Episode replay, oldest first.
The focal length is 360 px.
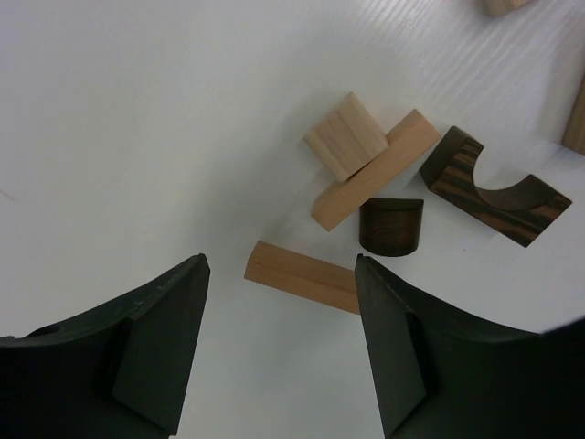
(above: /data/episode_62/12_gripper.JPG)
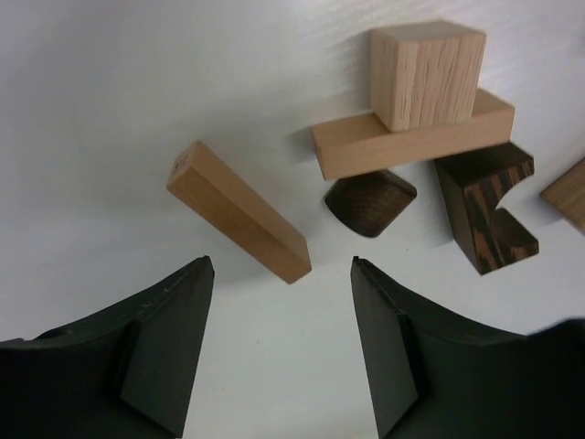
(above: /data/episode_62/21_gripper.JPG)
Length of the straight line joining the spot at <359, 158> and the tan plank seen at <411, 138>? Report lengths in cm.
2.0 cm.

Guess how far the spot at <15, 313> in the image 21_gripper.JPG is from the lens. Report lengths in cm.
19.7 cm.

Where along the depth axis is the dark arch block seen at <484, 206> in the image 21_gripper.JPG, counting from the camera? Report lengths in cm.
15.1 cm.

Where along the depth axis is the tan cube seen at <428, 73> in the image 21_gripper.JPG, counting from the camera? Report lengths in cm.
11.5 cm.

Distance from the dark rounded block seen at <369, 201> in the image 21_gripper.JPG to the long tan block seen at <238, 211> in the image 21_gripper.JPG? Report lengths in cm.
5.8 cm.

